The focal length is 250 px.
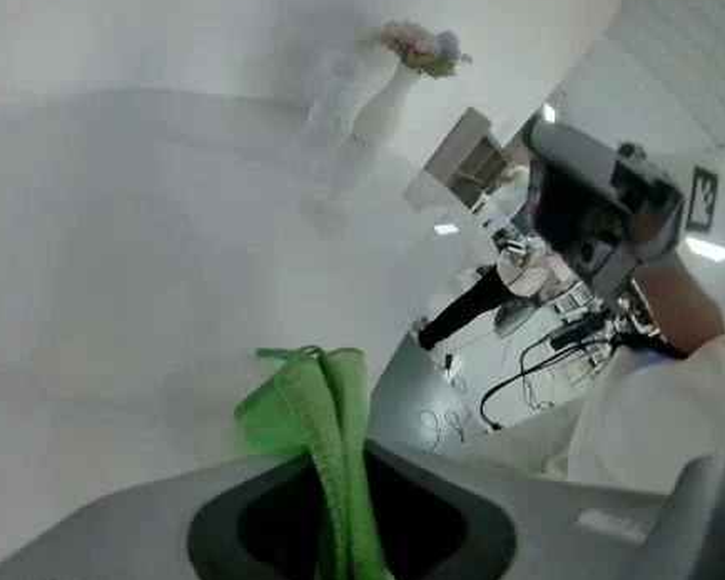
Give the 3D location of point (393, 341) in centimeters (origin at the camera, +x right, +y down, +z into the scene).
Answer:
(2.8, 4.6, 21.9)

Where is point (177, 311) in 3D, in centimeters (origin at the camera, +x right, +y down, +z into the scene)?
(-11.8, 1.2, 13.8)

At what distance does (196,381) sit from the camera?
119mm

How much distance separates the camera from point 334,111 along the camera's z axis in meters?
0.47

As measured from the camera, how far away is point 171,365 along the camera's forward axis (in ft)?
0.38

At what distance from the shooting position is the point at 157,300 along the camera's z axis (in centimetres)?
13.5

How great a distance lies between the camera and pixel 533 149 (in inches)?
6.02

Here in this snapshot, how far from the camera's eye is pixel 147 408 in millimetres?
96

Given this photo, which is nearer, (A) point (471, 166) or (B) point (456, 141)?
(B) point (456, 141)

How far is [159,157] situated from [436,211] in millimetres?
498

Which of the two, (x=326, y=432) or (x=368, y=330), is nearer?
(x=326, y=432)

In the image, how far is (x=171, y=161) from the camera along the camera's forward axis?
217 millimetres

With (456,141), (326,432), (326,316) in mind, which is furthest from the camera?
(456,141)

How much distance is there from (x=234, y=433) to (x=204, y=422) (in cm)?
1.8

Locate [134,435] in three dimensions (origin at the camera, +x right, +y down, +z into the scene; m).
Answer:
(-0.113, 0.069, 0.084)

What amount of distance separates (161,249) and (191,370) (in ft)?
0.33

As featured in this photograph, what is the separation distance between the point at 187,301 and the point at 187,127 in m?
0.29

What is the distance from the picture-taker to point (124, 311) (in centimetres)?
11.8

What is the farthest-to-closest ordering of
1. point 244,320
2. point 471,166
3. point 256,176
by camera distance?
point 471,166 → point 256,176 → point 244,320

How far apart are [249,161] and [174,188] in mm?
114

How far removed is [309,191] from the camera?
0.31 meters

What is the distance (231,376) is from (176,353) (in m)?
0.04

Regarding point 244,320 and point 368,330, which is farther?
point 368,330
